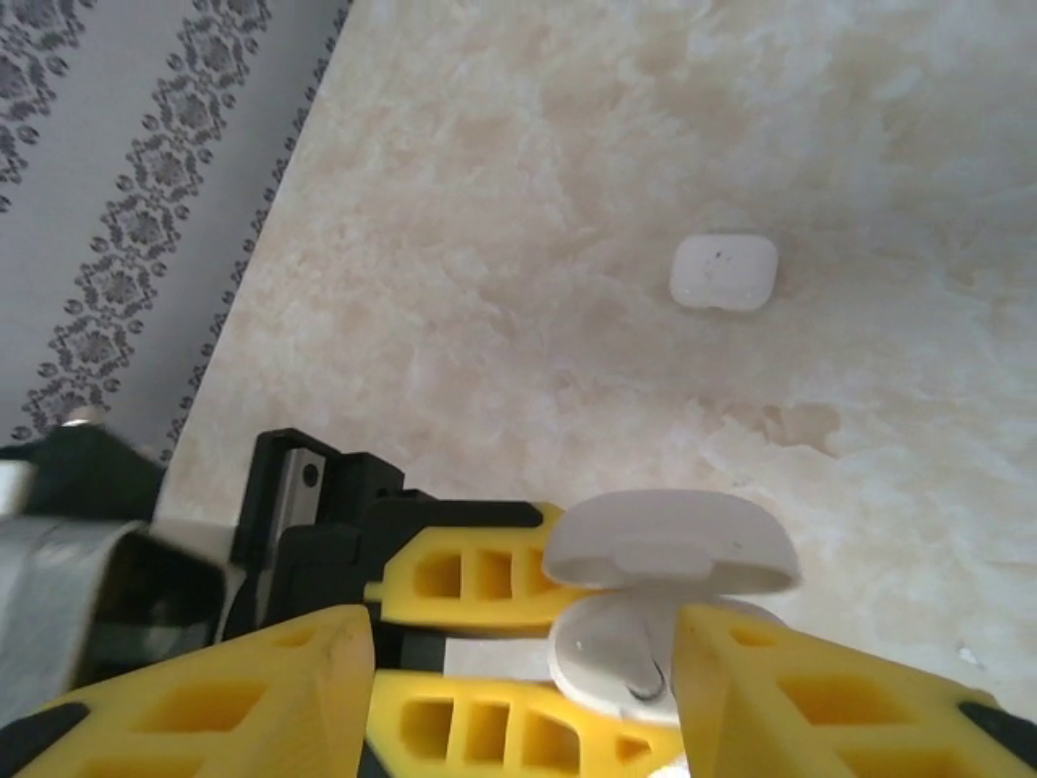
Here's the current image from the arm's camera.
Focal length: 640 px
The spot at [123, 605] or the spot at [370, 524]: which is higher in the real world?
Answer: The spot at [123, 605].
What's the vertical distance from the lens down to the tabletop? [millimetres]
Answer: Roughly 372 mm.
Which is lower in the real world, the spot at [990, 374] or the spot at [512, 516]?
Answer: The spot at [990, 374].
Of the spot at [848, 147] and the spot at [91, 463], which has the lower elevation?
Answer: The spot at [848, 147].
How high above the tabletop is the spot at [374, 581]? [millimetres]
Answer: Roughly 264 mm.
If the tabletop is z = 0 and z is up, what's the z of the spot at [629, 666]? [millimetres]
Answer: Roughly 254 mm.
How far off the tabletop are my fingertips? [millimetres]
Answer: Roughly 284 mm.
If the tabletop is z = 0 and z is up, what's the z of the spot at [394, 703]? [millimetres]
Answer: Roughly 267 mm.
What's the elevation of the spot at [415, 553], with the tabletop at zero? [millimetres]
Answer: Roughly 260 mm.
